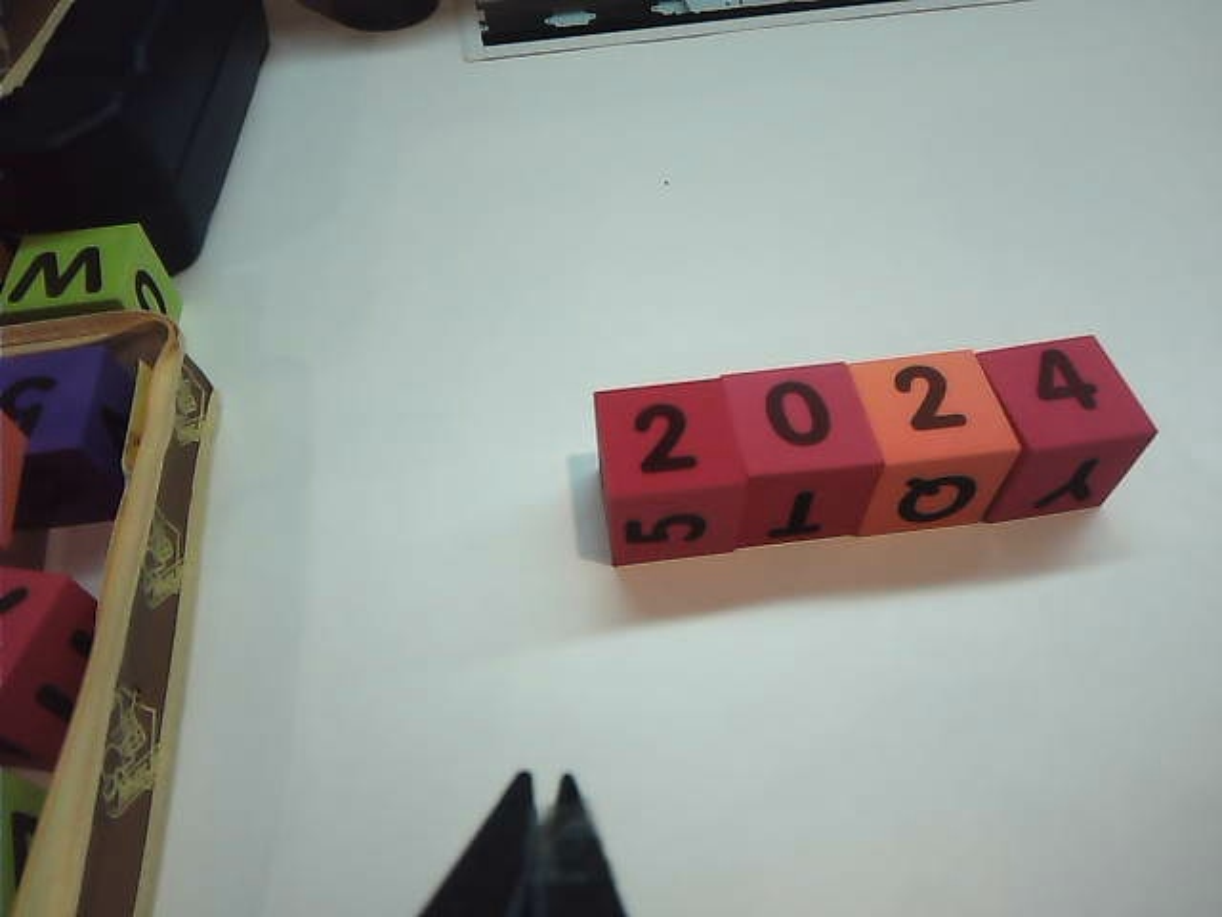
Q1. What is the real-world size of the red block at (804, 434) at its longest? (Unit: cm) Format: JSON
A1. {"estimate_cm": 6.9}

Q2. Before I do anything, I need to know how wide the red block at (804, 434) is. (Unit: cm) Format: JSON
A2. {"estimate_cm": 4.9}

